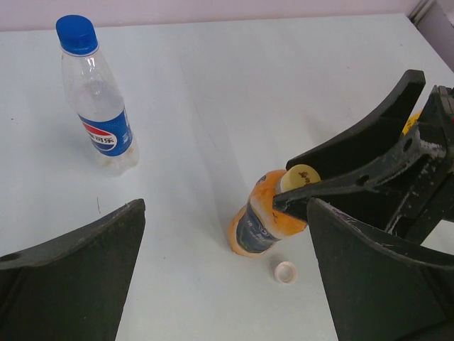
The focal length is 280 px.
[request] Suppose the camera were aimed squarely at the shorter orange bottle @ <259, 225>. Which way, left or right, should it pan to center the blue cap @ <76, 33>?
[reply] left
[request] To crop away whatever lies beyond the blue cap @ <76, 33>, on the side opposite the shorter orange bottle @ <259, 225>, which edge of the image would you trim, right or left?
[reply] left
[request] In top-left-origin pixel coordinates, would checking whether the y of the blue cap @ <76, 33> exceeds the y of the small white cap @ <286, 273> return true?
[reply] no
